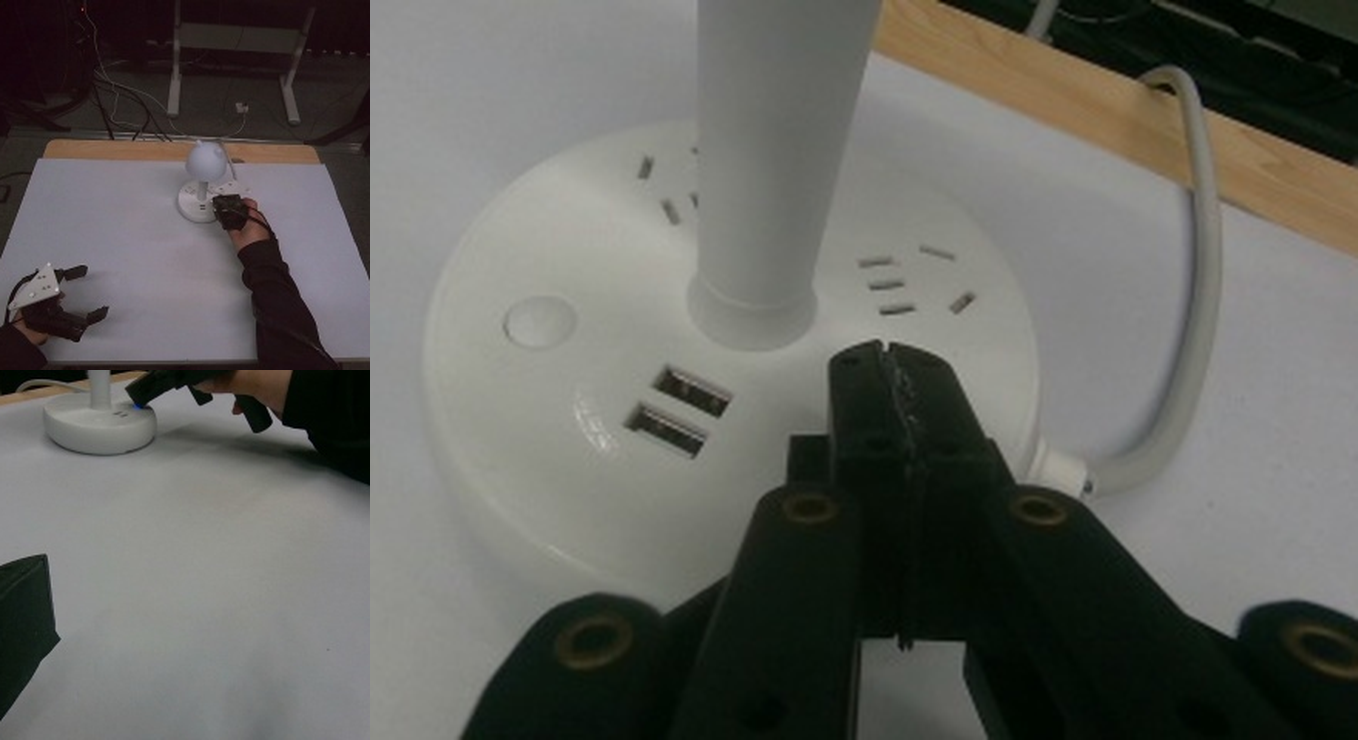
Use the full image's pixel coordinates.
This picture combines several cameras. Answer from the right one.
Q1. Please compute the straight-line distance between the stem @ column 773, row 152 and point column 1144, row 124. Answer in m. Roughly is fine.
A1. 0.26 metres.

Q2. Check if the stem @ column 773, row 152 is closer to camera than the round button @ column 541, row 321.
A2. Yes.

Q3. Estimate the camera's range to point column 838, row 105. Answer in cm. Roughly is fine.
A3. 8 centimetres.

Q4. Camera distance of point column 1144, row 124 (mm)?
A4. 292 millimetres.

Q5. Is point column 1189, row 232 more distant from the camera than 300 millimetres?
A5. No.

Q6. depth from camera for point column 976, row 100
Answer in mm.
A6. 238 millimetres.

